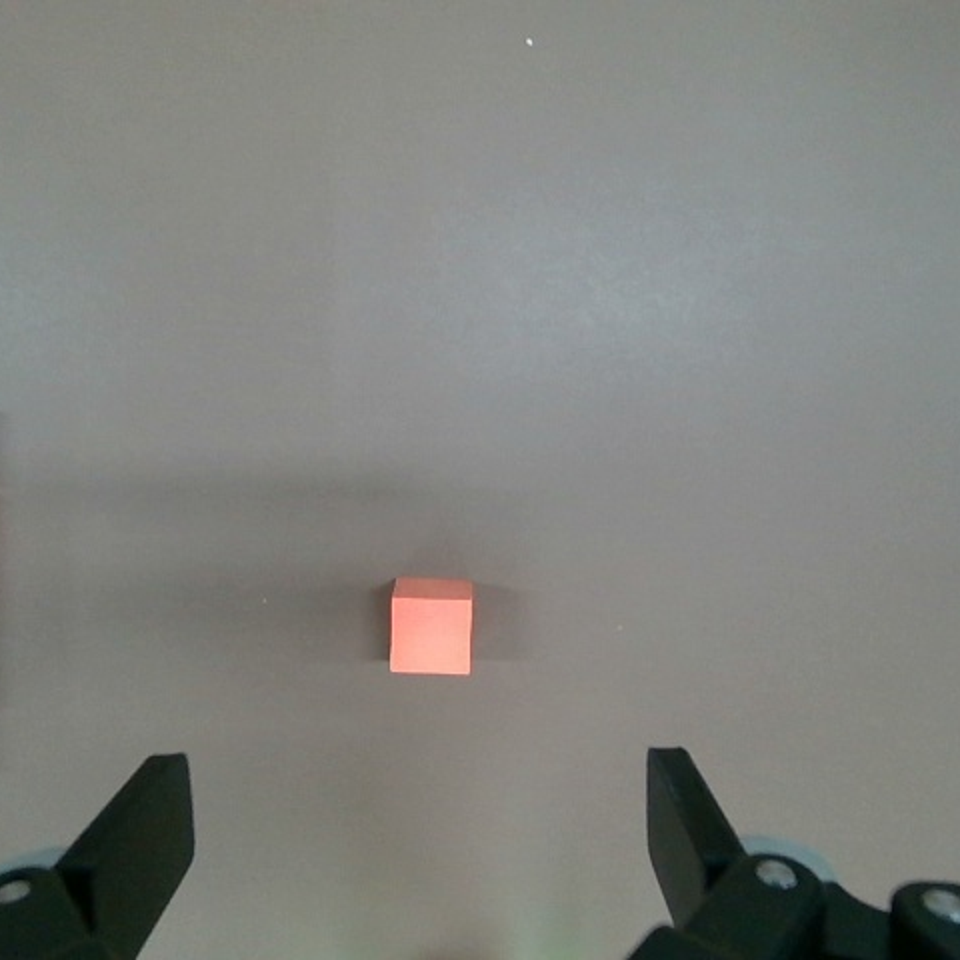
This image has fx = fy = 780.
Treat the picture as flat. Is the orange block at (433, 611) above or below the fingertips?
Above.
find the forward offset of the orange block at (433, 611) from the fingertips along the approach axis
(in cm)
About 41.9 cm.
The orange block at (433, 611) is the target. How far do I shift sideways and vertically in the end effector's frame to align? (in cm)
Left by 1.4 cm and down by 8.6 cm.
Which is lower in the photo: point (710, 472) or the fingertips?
The fingertips.
